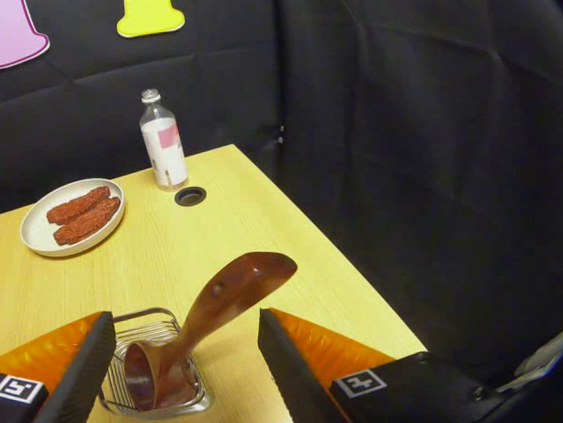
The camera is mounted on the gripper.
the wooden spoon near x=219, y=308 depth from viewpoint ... 12.5cm
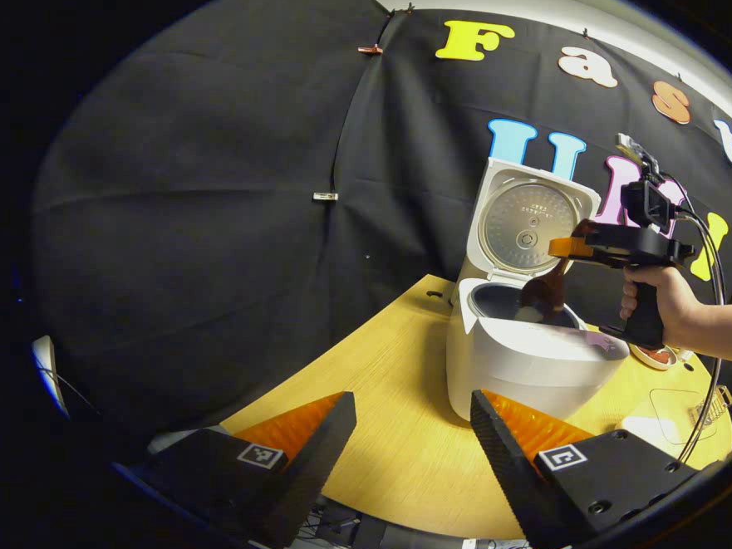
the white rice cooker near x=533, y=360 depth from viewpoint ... 23.3cm
